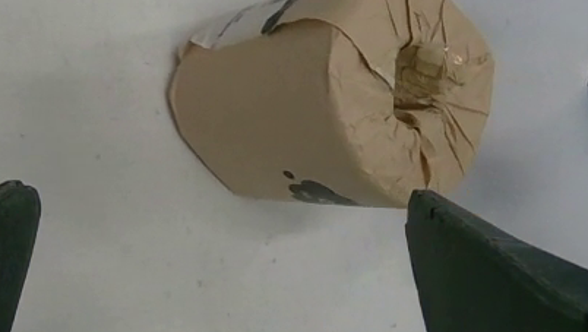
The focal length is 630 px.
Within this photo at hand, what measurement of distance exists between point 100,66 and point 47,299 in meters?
0.108

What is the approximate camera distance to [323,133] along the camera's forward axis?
251mm

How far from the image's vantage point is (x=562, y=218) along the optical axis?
1.972ft

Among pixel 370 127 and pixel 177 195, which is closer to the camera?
pixel 370 127

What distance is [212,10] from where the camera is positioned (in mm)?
341

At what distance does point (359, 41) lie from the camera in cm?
24.3

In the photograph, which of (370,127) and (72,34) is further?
(72,34)

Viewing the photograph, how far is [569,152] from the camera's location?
62.6 centimetres

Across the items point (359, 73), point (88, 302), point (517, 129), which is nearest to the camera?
point (359, 73)

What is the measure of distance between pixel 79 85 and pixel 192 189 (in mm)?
78

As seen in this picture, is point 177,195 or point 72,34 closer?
point 72,34

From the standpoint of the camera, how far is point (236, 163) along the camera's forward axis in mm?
305

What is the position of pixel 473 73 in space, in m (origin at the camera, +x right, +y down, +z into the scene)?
(0.081, -0.042, 0.292)

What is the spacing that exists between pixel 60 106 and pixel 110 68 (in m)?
0.032

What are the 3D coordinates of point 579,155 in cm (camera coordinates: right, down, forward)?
(27.7, -1.1, 63.9)

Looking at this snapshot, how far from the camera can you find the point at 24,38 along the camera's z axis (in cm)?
26.7

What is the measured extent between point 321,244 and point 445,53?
0.151 meters

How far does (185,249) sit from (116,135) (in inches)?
2.66

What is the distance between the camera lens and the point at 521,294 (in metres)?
0.093

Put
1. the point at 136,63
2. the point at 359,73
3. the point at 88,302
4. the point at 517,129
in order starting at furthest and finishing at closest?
the point at 517,129
the point at 136,63
the point at 88,302
the point at 359,73

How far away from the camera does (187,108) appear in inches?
12.10

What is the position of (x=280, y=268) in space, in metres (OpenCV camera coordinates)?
(-0.009, 0.057, 0.361)

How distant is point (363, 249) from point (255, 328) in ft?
0.322
